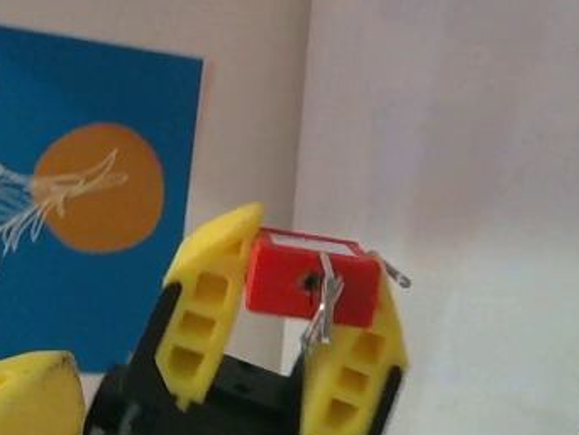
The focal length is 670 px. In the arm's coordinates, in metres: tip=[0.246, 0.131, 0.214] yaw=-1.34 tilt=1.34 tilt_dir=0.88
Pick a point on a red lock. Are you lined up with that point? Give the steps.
Red lock: pixel (285, 258)
Going straight down, the gripper lands: right of the image
Offset right in the image ~ -0.092 m
Offset up in the image ~ 0.042 m
Image right, in the arm's axes = (cos(yaw), sin(yaw)) = (cos(-1.34), sin(-1.34)) = (0.229, -0.973)
Image up, in the arm's axes = (-sin(yaw), cos(yaw)) = (0.973, 0.229)
Move = offset right * image right + offset up * image up = -0.092 * (0.229, -0.973) + 0.042 * (0.973, 0.229) = (0.020, 0.099) m
New position = tip + move = (0.246, 0.131) + (0.020, 0.099) = (0.266, 0.230) m
Length of the move = sqrt(0.020**2 + 0.099**2) = 0.101 m
Lined up (within 0.02 m)? 0.101 >= 0.02, so no
